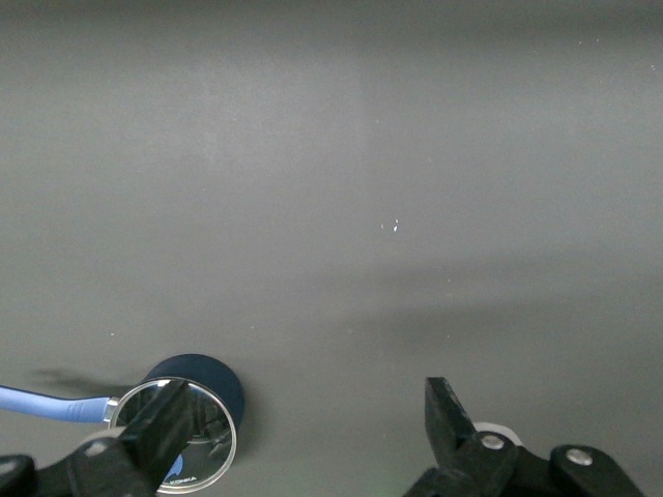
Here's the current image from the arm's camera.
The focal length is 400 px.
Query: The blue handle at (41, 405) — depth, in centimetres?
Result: It's 53 centimetres away.
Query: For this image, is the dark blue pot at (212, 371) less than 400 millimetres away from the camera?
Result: No.
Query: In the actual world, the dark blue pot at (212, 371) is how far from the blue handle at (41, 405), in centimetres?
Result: Around 22 centimetres.
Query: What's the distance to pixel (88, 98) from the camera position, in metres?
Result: 0.53 metres.
